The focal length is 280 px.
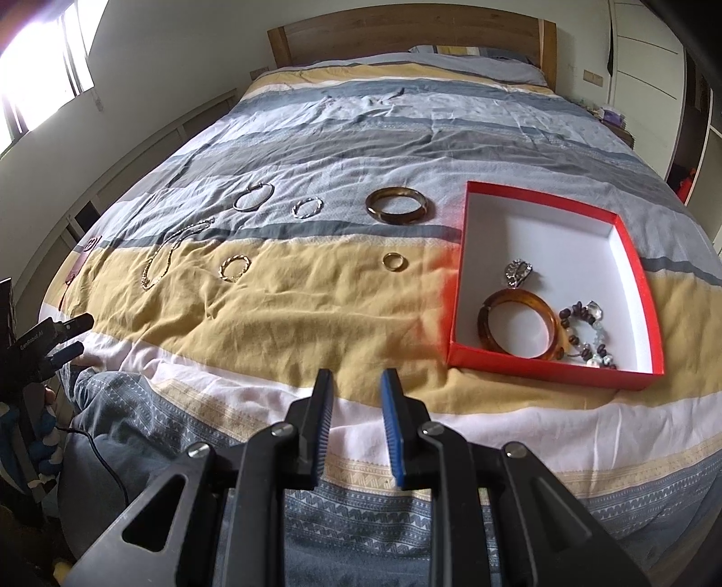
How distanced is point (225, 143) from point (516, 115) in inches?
32.88

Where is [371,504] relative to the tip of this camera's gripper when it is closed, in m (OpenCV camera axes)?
(0.008, 0.084, 0.006)

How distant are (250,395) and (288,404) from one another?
0.03m

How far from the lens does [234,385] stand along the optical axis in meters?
0.20

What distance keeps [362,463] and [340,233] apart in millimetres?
231

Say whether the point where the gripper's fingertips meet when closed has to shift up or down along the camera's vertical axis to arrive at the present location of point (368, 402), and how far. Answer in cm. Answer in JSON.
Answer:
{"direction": "down", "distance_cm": 3.5}

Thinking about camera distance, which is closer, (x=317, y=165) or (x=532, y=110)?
(x=317, y=165)

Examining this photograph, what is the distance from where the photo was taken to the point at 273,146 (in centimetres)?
52.7

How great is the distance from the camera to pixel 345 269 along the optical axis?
0.27 m

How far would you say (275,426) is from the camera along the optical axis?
7.9cm

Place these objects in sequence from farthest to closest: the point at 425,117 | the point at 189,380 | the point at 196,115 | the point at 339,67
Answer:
the point at 196,115 → the point at 339,67 → the point at 425,117 → the point at 189,380

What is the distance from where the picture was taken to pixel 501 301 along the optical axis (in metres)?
0.22

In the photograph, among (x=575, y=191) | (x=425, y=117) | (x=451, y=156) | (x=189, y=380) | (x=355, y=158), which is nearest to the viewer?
(x=189, y=380)

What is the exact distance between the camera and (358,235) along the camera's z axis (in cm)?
29.4

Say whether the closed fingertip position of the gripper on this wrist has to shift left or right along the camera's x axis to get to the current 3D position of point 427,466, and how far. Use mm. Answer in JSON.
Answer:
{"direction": "right", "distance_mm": 19}

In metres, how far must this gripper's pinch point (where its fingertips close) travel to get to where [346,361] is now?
0.08

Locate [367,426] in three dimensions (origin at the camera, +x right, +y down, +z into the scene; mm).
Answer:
(7, 85, 180)

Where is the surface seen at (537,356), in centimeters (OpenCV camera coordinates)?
(14.6, 4.2, 18.8)

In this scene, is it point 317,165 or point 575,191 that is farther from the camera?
point 317,165

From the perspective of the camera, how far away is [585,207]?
22.7cm

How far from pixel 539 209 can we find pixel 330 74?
4.590ft

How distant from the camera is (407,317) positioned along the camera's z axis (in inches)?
8.87

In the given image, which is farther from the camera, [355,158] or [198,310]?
[355,158]

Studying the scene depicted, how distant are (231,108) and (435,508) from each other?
246.8cm

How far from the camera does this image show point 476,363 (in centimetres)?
18.4

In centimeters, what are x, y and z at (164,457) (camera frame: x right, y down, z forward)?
(-15.1, 12.1, 15.4)

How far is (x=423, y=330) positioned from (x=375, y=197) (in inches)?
7.88
